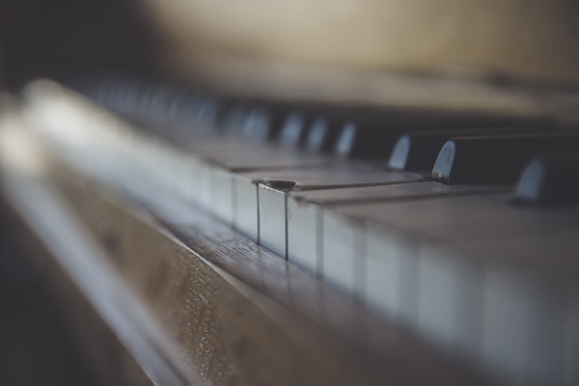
Q: For this image, determine the depth of the black piano key at (402, 122). [m] A rough figure will do. Digits only.
A: 0.37
Q: How far does the camera sit from the white piano key at (344, 195)? [m] A rough figure will do. Digits only.
A: 0.27
